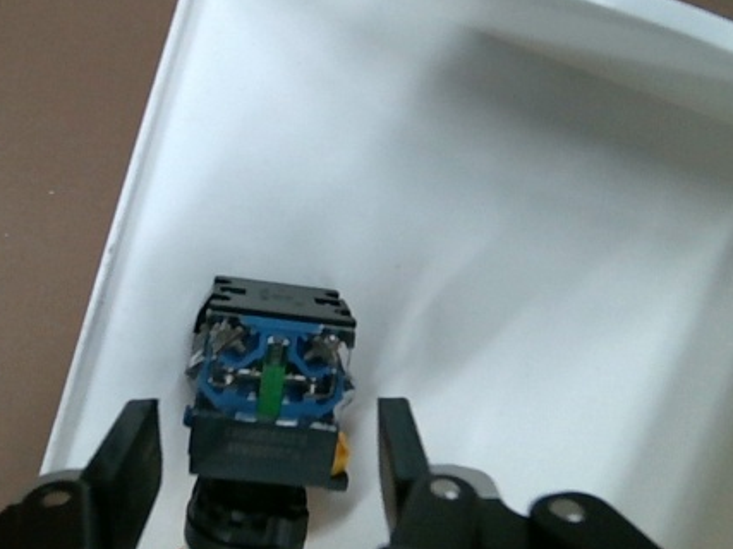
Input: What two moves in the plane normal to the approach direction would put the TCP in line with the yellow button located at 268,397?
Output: 0.001 metres to the right / 0.015 metres up
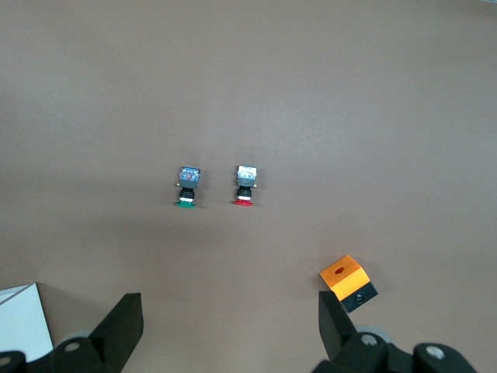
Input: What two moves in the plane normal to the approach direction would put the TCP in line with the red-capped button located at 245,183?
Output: 0.006 metres to the right / 0.018 metres up
